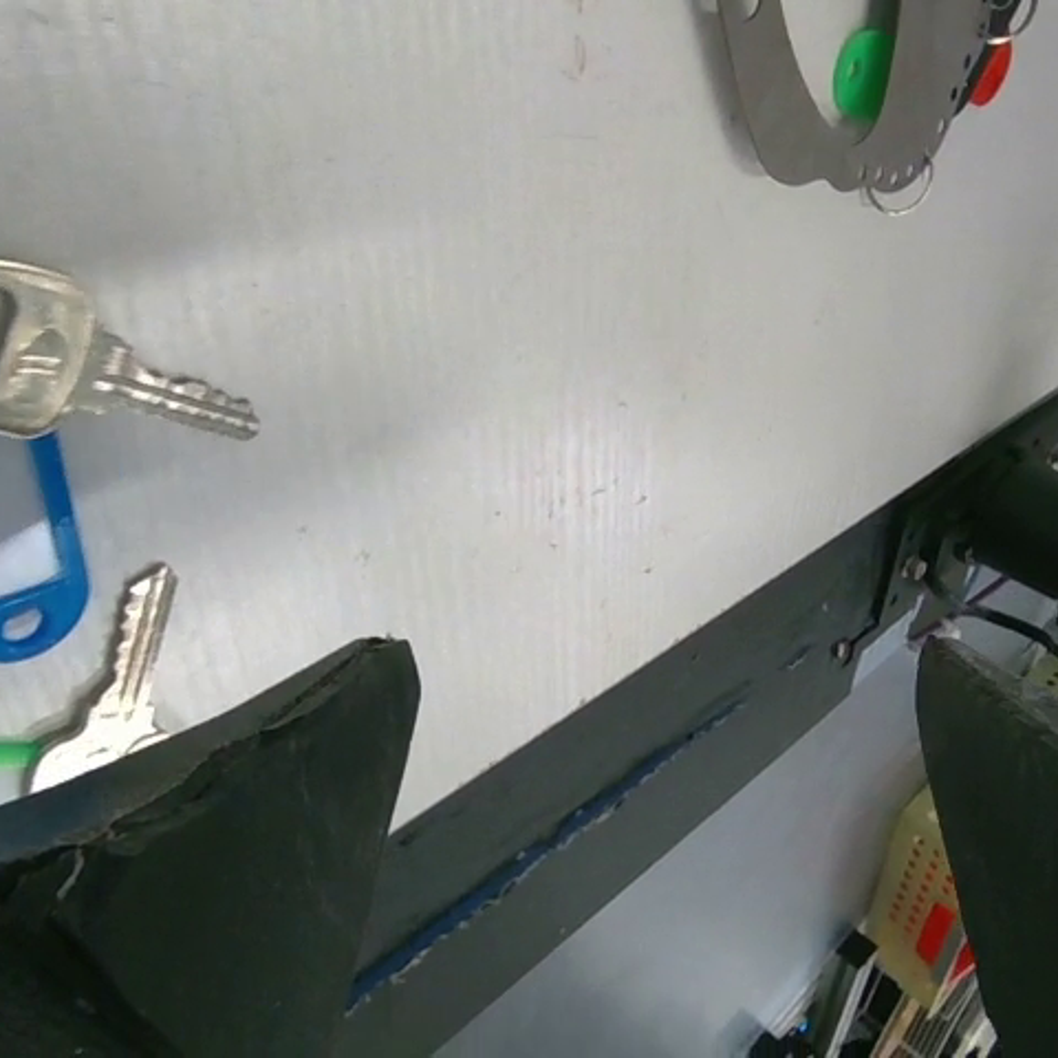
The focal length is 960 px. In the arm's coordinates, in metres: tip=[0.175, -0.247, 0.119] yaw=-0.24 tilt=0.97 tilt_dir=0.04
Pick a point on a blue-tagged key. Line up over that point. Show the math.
Blue-tagged key: pixel (12, 627)
Where the gripper would land: (300, 471)
Gap right in the picture ≈ -0.056 m
Gap up in the picture ≈ -0.001 m
Picture right, in the arm's axes = (cos(yaw), sin(yaw)) = (cos(-0.24), sin(-0.24)) = (0.971, -0.238)
Picture up, in the arm's axes = (-sin(yaw), cos(yaw)) = (0.238, 0.971)
Move = gap right * picture right + gap up * picture up = -0.056 * (0.971, -0.238) + (-0.001) * (0.238, 0.971) = (-0.055, 0.012) m
Target = tip + move = (0.175, -0.247) + (-0.055, 0.012) = (0.120, -0.235) m
Distance to move = sqrt((-0.055)^2 + 0.012^2) = 0.056 m
Lined up before moving (within 0.02 m)? 0.056 >= 0.02, so no
